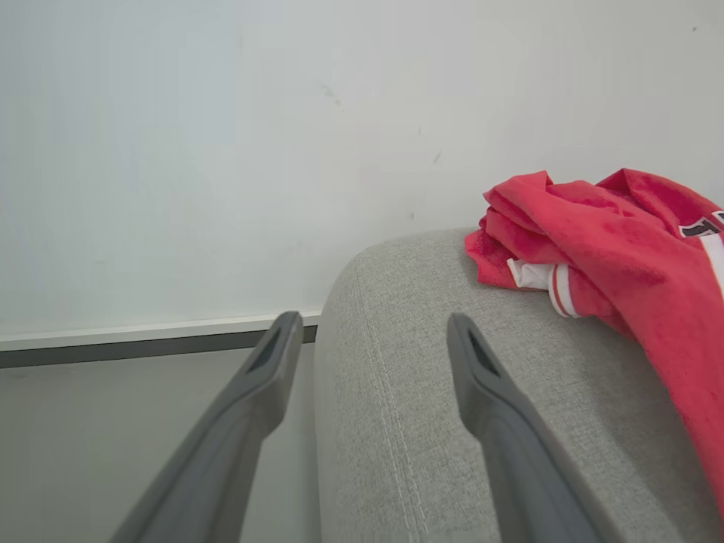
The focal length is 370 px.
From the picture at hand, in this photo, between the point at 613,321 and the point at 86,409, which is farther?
the point at 86,409

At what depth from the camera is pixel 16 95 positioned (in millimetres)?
452

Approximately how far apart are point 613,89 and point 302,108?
1.532 feet

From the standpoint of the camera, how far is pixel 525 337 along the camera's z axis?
0.704 ft

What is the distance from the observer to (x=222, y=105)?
0.493 meters

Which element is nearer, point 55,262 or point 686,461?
point 686,461

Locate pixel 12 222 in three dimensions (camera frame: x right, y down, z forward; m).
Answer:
(-0.496, -0.069, 0.525)

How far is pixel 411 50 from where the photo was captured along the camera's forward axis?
0.492 metres

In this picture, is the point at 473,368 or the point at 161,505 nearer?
the point at 161,505

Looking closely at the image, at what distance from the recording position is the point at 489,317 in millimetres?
235

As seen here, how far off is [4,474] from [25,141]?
1.473ft

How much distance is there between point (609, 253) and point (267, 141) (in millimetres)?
461

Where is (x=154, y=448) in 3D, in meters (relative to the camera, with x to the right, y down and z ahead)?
(-0.304, 0.257, 0.520)

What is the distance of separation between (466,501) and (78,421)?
2.109 feet

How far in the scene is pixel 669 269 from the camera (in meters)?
0.163

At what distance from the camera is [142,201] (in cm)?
54.0

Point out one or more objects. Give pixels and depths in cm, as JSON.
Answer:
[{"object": "seat", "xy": [425, 423], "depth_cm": 18.7}]

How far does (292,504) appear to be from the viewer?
458mm
